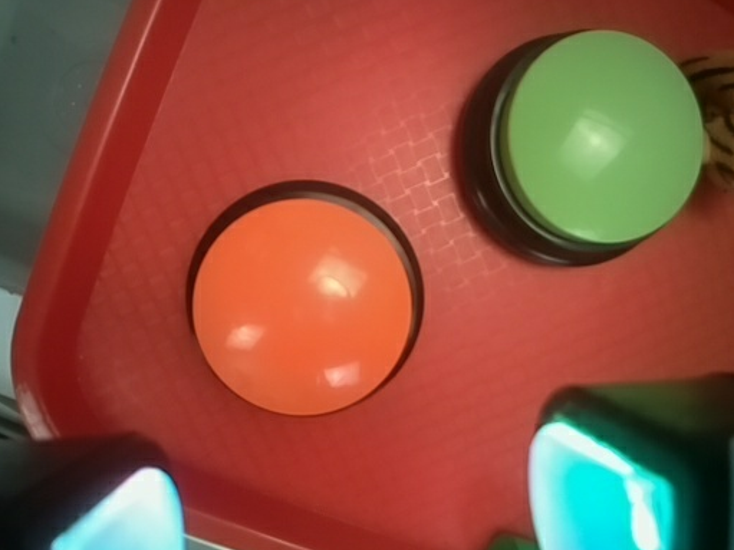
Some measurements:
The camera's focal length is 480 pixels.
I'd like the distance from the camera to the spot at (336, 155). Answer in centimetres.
17.9 cm
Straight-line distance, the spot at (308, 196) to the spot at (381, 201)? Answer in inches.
1.5 in
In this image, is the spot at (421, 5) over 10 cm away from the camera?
yes
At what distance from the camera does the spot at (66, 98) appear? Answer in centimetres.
17.7 cm
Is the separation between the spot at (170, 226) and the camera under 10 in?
yes
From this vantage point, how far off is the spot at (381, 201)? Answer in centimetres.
18.1 cm
